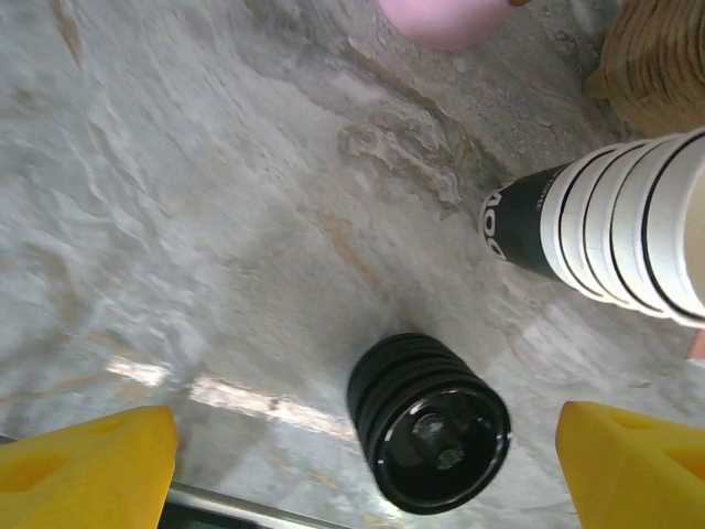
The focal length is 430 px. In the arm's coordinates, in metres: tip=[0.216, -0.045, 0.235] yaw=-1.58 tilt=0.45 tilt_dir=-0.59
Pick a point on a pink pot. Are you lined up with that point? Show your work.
Pink pot: at (446, 24)
Spot straight below the gripper: (283, 292)
Offset right in the image ≈ 0.104 m
Offset up in the image ≈ 0.178 m
Image right, in the arm's axes = (cos(yaw), sin(yaw)) = (cos(-1.58), sin(-1.58)) = (-0.009, -1.000)
Image up, in the arm's axes = (-sin(yaw), cos(yaw)) = (1.000, -0.009)
Move = offset right × image right + offset up × image up = 0.104 × (-0.009, -1.000) + 0.178 × (1.000, -0.009) = (0.177, -0.106) m
New position = tip + move = (0.216, -0.045) + (0.177, -0.106) = (0.393, -0.151) m
Length of the move = √(0.177² + (-0.106)²) = 0.206 m
Lined up (within 0.02 m)? 0.206 ≥ 0.02, so no
